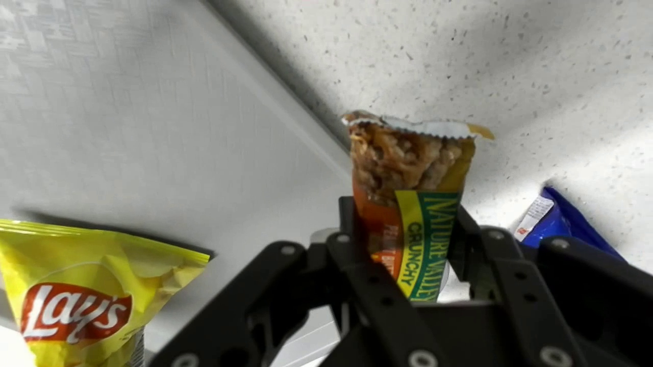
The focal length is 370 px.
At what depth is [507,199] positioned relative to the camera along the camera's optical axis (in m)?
0.27

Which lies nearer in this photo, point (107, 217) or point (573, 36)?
point (573, 36)

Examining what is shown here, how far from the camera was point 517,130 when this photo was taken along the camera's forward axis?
0.770 feet

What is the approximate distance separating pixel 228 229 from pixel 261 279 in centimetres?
17.0

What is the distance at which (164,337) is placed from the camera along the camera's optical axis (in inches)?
13.68

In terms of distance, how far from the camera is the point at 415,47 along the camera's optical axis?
19.9cm

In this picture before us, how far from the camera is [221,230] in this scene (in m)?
0.27

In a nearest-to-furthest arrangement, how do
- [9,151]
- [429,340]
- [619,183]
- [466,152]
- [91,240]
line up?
[429,340] → [466,152] → [9,151] → [91,240] → [619,183]

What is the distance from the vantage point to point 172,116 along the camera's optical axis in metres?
0.21

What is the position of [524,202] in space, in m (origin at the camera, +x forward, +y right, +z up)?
(0.273, 0.143, -0.017)

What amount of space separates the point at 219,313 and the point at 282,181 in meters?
0.16

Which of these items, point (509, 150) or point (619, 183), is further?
point (619, 183)

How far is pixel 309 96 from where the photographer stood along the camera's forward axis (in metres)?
0.21

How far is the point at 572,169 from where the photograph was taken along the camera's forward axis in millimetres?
258

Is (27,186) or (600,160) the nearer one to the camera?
(27,186)

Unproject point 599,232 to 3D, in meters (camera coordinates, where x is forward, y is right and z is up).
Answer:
(0.298, 0.216, -0.042)

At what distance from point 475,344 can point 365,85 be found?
0.514 feet

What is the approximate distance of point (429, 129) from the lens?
0.400 feet

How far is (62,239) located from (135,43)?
140 mm

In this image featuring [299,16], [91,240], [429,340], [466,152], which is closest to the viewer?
[429,340]

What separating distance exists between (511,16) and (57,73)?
0.774 ft

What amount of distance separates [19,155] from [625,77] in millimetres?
358

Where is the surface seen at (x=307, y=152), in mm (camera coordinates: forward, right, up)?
(231, -14, 17)
